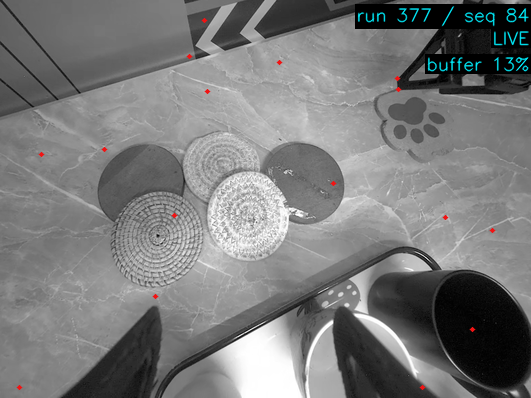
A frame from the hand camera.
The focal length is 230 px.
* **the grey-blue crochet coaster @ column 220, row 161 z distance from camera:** 32.5cm.
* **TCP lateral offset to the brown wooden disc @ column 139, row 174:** Left: 14.4cm.
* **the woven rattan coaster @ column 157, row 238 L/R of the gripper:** Left.
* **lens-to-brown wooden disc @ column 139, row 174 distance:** 30.8cm.
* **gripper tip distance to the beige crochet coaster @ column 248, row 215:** 20.8cm.
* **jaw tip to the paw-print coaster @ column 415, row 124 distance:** 39.4cm.
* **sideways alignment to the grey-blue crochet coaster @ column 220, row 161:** Left: 3.6cm.
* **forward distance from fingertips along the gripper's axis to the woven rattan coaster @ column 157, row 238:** 16.7cm.
